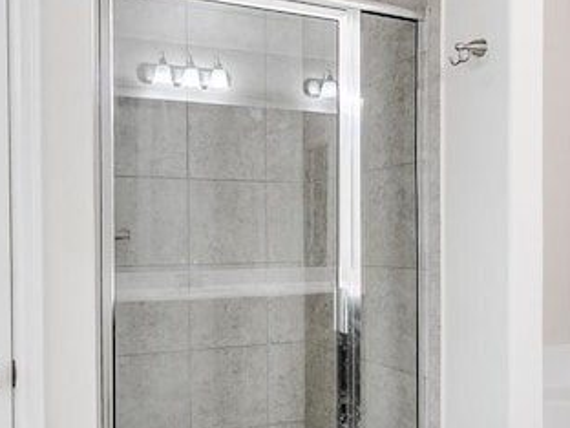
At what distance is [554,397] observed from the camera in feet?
10.4

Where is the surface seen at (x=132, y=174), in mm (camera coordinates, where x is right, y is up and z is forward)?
(-377, 94, 1870)

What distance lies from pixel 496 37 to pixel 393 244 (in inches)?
25.8

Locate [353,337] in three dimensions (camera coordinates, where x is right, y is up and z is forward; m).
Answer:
(0.21, -0.37, 2.12)

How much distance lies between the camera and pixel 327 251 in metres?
2.11

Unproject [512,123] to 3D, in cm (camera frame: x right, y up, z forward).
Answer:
(59, 23, 184)

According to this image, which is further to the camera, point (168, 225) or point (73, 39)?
point (168, 225)

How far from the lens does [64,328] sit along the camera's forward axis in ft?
5.12

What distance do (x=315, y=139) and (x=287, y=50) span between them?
259 millimetres

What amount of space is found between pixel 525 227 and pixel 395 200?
17.7 inches

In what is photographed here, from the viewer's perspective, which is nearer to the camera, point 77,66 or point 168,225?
point 77,66

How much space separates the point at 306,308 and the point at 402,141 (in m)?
0.58

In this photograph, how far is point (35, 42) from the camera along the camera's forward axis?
5.19ft

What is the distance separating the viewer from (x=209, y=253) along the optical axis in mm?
2025

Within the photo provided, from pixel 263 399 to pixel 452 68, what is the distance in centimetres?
111

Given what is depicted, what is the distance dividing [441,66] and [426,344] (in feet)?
2.73

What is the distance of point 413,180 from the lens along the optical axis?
2.20m

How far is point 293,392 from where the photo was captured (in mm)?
2110

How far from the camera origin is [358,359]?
2.12 m

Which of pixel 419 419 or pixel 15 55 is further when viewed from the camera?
pixel 419 419

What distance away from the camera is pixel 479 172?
1951 millimetres
